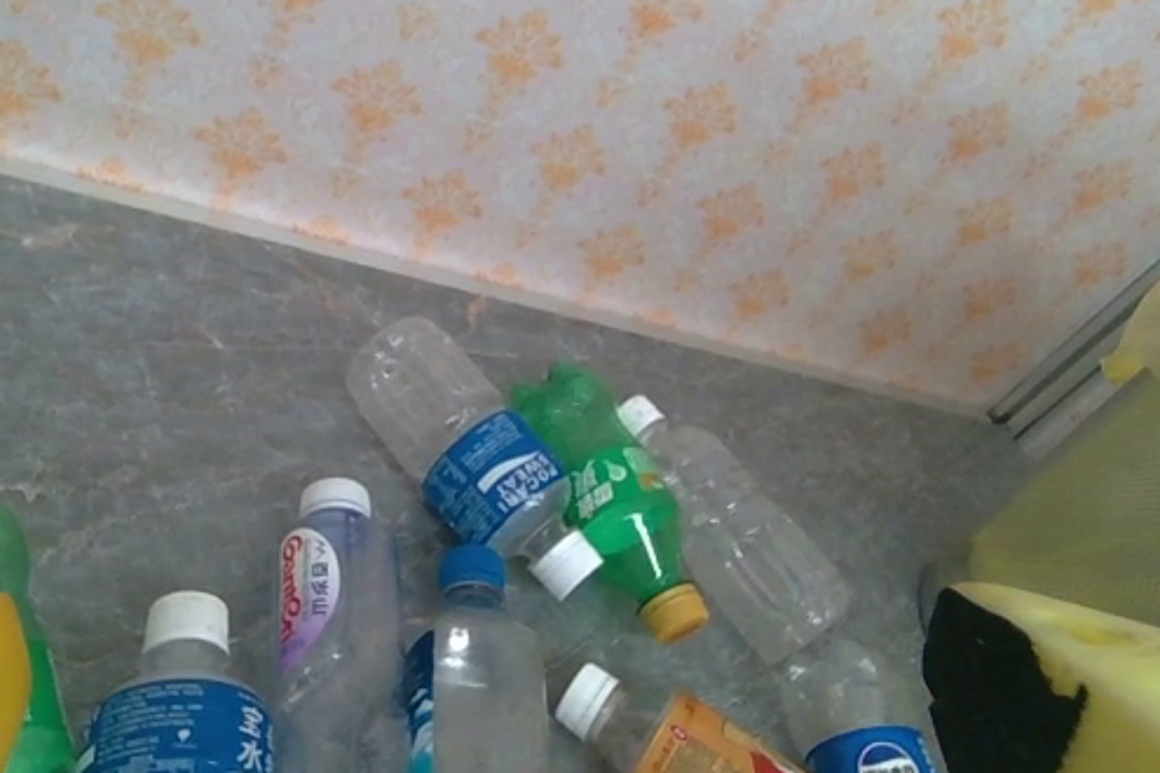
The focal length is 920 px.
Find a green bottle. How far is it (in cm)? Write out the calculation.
Location: (622, 504)
Edge pixels: (545, 380), (692, 630)
Apparent size = √((692 − 545)² + (630 − 380)²) = 290 px
Physical size ≈ 15.4 cm
Depth = focal length × physical size / apparent size = 920 × 15.4 / 290 = 48.9 cm
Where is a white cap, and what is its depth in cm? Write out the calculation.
Location: (190, 614)
Edge pixels: (146, 620), (228, 620)
Apparent size = 228 − 146 = 82 px
Physical size ≈ 3.0 cm
Depth = focal length × physical size / apparent size = 920 × 3.0 / 82 = 33.7 cm
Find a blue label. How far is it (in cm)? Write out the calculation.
Location: (179, 748)
Edge pixels: (77, 766), (271, 764)
Apparent size = √((271 − 77)² + (766 − 764)²) = 194 px
Physical size ≈ 6.1 cm
Depth = focal length × physical size / apparent size = 920 × 6.1 / 194 = 28.9 cm
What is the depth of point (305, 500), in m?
0.418
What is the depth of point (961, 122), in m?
0.671
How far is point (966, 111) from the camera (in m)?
0.665
